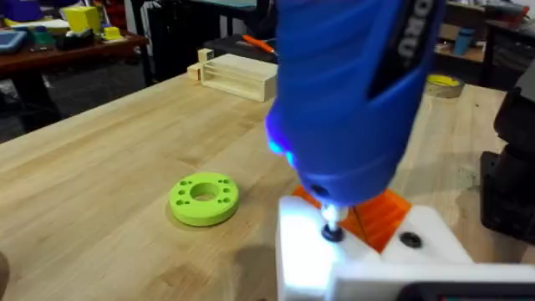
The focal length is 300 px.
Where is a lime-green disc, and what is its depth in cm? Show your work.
Location: (203, 195)
Endpoints: (170, 199), (237, 199)
Size in pixels = 237 - 170 = 67 px
True size ≈ 8.4 cm
Distance = focal length × true size / size in pixels = 300 × 8.4 / 67 = 37.6 cm
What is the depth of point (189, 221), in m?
0.36
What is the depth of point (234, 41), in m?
0.87
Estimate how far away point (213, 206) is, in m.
0.37
